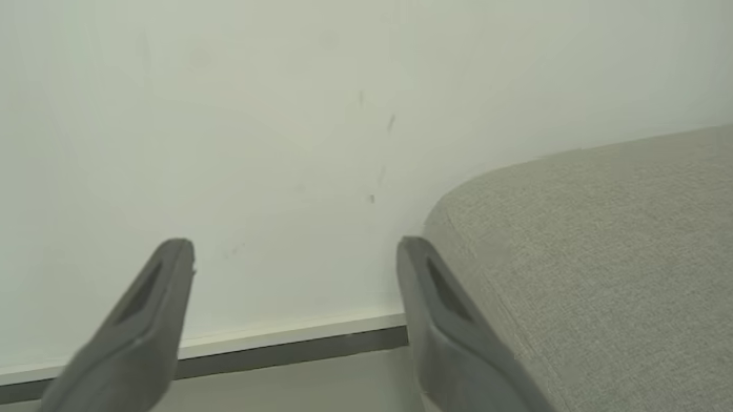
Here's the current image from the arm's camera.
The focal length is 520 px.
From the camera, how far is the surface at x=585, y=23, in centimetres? 58.7
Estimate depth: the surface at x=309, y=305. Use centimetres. 69.8
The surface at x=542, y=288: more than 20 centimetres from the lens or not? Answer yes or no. yes
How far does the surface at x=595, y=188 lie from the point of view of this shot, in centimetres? 42.1
